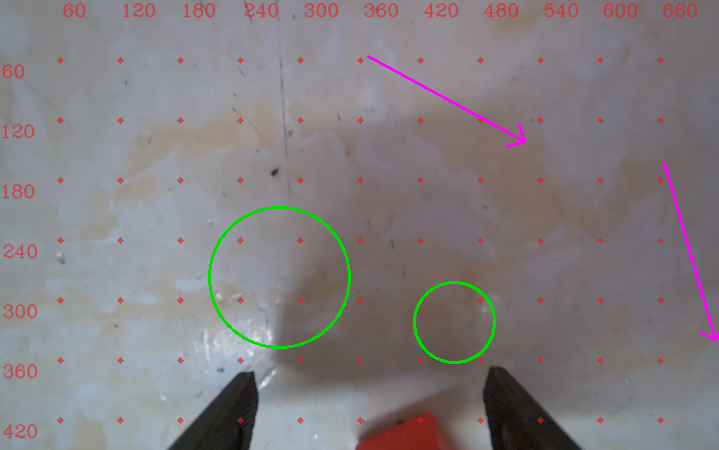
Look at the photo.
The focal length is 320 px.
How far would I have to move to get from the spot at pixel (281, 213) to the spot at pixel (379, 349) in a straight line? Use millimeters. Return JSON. {"result_mm": 54}
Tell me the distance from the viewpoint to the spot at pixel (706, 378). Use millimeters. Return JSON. {"result_mm": 105}
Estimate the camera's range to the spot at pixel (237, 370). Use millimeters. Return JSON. {"result_mm": 114}
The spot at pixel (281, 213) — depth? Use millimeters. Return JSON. {"result_mm": 104}
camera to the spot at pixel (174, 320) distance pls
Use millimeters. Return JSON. {"result_mm": 112}
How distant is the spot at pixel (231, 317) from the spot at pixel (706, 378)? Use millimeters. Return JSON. {"result_mm": 162}
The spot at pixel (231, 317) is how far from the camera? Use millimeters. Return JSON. {"result_mm": 111}
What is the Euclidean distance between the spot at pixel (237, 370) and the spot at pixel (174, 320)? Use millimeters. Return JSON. {"result_mm": 28}
